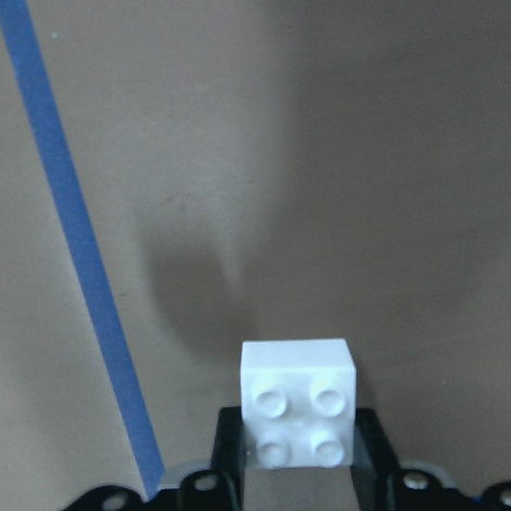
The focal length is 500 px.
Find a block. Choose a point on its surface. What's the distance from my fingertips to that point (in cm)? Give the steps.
Where the fingertips would meet: at (301, 433), depth ≈ 16.0 cm
Block: at (297, 381), depth ≈ 14.2 cm
Ahead = object depth - fingertip depth = 14.2 - 16.0 = -1.8 cm
Right of the fingertips ≈ -0.3 cm
Down from the fingertips ≈ -2.1 cm
Straight-line distance = √(ahead² + right² + down²) = √((-1.8)² + (-0.3)² + (-2.1)²) = 2.8 cm
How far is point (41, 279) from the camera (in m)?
0.181
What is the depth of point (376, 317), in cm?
18.0
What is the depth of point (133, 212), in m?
0.175
